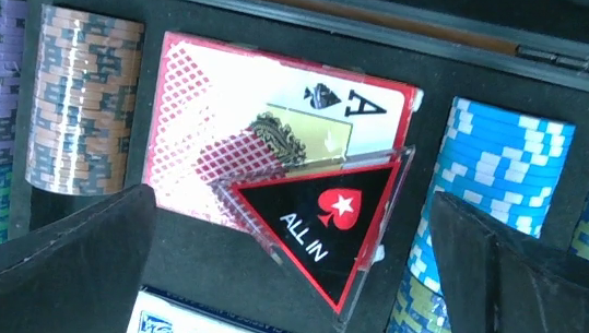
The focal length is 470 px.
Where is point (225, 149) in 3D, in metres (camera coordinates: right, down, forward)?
(-0.024, -0.006, 0.169)

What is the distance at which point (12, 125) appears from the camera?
0.19m

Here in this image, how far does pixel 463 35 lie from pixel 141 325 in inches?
6.62

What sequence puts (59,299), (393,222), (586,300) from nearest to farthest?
1. (586,300)
2. (59,299)
3. (393,222)

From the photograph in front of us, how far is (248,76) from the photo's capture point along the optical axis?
0.528 ft

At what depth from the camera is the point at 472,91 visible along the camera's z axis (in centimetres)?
15.4

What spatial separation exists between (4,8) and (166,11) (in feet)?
0.21

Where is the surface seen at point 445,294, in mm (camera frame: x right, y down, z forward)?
(42, 35, 130)

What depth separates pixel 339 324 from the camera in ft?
0.55

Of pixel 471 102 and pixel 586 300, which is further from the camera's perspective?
pixel 471 102

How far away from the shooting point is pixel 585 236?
15.3cm

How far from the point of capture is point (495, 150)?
0.14 metres

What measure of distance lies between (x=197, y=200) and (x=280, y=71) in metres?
0.06

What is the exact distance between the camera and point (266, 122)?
163 mm

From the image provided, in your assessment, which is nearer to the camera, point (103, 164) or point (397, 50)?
point (397, 50)

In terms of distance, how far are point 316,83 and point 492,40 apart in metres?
0.06

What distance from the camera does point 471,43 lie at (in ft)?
0.49

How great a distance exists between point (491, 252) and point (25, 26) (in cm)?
18.5

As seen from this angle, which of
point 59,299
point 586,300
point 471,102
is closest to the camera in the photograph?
point 586,300

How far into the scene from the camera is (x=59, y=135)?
17.2cm

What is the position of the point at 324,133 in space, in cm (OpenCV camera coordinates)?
(1.0, -1.1, 16.0)

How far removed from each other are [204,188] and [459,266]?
0.311ft

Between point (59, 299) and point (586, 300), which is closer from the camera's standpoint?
point (586, 300)
